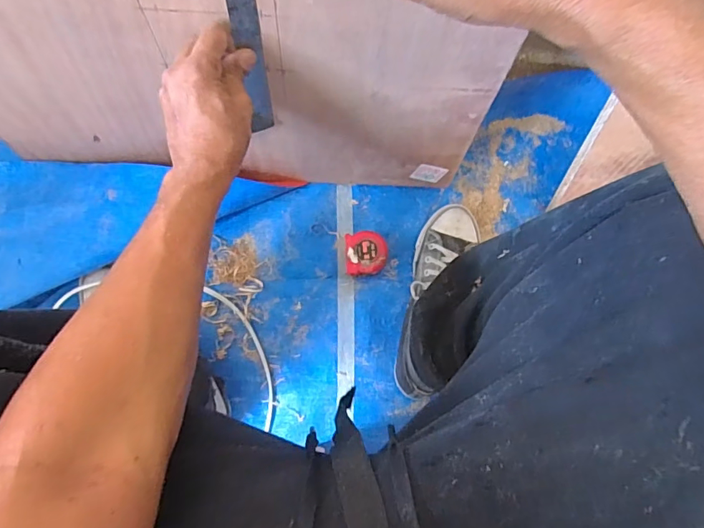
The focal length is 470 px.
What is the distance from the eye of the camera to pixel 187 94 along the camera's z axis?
1.299 ft

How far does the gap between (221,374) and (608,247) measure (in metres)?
0.53

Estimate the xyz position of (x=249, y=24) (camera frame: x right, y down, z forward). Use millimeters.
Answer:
(-92, -214, 414)

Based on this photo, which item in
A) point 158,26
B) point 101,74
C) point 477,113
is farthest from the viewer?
point 477,113

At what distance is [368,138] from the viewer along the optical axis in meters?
0.58

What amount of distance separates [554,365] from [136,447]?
0.24 m

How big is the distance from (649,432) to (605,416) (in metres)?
0.03

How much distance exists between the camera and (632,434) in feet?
0.86

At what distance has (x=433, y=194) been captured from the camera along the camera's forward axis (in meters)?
0.72

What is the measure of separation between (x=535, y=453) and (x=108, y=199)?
1.860 feet

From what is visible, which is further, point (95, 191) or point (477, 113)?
point (95, 191)

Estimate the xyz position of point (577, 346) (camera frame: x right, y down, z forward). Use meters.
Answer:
(0.138, 0.050, 0.284)

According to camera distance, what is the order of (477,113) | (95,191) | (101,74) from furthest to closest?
(95,191) → (477,113) → (101,74)

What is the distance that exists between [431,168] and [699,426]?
0.47 m

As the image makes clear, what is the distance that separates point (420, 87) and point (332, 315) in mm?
342

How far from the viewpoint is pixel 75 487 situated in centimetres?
22.4

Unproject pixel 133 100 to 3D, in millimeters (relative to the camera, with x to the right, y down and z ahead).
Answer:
(-244, -184, 525)

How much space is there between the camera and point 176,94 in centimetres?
40.1

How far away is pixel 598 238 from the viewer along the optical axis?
309 millimetres

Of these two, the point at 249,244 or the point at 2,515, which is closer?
the point at 2,515

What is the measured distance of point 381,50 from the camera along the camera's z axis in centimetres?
45.4

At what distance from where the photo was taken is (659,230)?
0.881ft

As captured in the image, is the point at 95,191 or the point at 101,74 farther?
the point at 95,191
